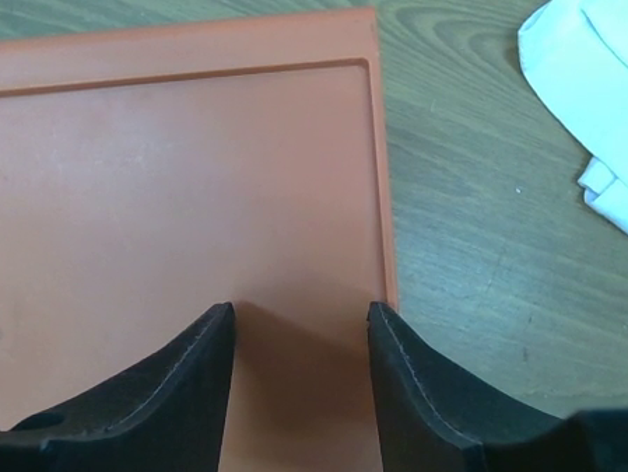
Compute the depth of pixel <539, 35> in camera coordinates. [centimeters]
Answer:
It's 28.0 cm away.
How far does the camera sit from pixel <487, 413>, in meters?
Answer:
0.075 m or so.
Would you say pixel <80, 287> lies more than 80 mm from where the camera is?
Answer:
Yes.
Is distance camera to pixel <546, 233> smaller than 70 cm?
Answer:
Yes.
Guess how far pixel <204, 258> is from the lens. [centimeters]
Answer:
The depth is 15.0 cm.
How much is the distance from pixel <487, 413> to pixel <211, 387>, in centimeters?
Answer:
That's roughly 6.4 cm.
